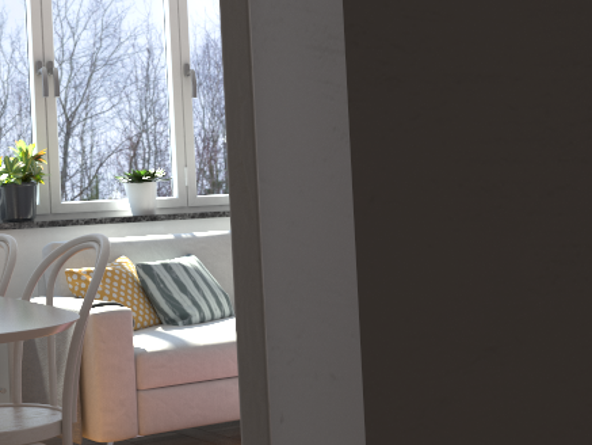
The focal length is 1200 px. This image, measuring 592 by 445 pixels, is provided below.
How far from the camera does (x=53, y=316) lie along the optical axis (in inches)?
92.1

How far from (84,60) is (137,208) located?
793 millimetres

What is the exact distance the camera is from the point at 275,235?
0.76 m

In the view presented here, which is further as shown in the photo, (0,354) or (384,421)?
(0,354)

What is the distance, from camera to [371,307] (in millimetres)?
695

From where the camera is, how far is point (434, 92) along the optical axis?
723 millimetres

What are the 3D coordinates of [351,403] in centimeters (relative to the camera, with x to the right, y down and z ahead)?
(3, 10, 70)

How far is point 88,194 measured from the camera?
5.96m

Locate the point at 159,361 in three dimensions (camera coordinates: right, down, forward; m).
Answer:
(-0.53, 0.53, 4.61)

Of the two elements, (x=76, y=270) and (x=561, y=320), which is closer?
(x=561, y=320)

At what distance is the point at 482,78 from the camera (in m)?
0.74

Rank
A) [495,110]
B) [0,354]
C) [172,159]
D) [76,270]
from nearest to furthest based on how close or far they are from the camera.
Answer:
1. [495,110]
2. [76,270]
3. [0,354]
4. [172,159]

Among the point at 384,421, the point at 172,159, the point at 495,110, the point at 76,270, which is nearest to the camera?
the point at 384,421

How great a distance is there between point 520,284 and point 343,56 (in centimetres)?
19

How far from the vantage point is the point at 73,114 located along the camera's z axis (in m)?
5.92

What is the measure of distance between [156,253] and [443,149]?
4.81 m

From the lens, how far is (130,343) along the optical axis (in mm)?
4551

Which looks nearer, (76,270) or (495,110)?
(495,110)

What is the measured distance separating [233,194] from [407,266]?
13cm

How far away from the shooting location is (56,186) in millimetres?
5822

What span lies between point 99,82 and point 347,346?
5.45 meters

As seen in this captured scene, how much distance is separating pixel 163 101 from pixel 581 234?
552 cm

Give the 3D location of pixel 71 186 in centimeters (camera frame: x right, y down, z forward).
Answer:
(-112, -18, 591)
